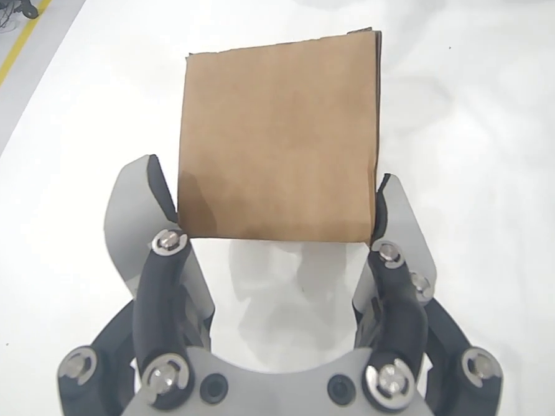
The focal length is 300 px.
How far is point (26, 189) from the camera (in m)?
0.246
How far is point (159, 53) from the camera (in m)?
0.270
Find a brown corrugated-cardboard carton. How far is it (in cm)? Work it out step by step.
Position in the image: (281, 125)
Edge pixels: (181, 131), (377, 136)
Size in pixels = sqrt((377 - 181)^2 + (136 - 131)^2) = 196 px
True size ≈ 7.8 cm
Depth = focal length * true size / size in pixels = 300 * 7.8 / 196 = 11.9 cm
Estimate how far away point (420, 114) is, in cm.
19.6
